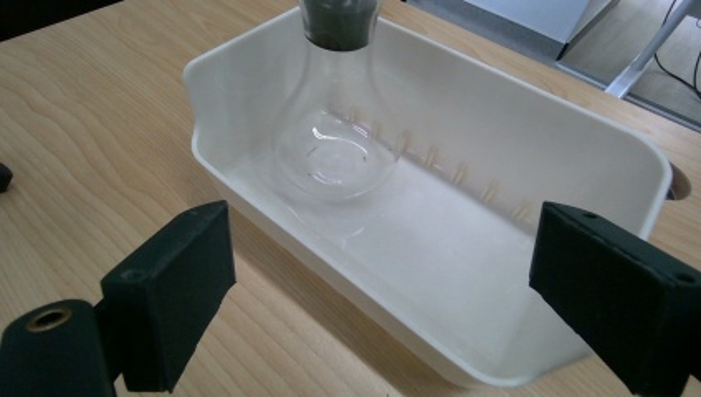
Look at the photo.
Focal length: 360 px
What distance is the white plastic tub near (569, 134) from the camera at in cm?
20.2

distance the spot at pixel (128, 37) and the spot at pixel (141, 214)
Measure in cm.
23.5

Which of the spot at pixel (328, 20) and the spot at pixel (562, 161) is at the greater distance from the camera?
spot at pixel (562, 161)

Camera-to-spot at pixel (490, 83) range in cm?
21.4

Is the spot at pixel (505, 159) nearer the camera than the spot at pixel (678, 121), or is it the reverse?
spot at pixel (505, 159)

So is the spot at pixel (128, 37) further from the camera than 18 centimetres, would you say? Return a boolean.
true

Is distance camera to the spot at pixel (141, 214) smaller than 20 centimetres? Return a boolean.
false

